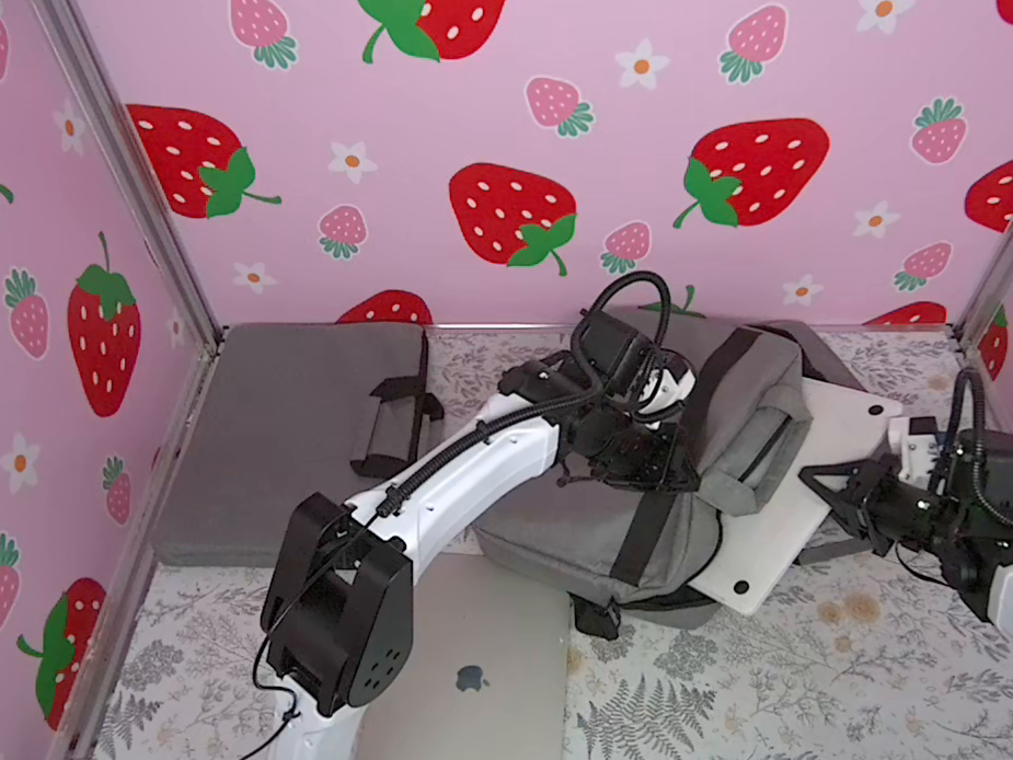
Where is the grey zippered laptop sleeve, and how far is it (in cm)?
(275, 407), 108.8 cm
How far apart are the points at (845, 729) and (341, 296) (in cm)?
90.1
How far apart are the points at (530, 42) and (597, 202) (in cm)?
24.0
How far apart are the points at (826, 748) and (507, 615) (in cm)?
37.3
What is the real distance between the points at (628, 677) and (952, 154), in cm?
78.6
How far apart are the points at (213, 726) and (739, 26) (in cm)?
97.9
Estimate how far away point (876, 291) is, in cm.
123.1
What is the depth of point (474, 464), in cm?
59.1
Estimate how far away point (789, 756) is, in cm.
84.5
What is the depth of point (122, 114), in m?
0.983
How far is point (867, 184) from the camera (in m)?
1.090
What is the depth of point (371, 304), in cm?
124.8
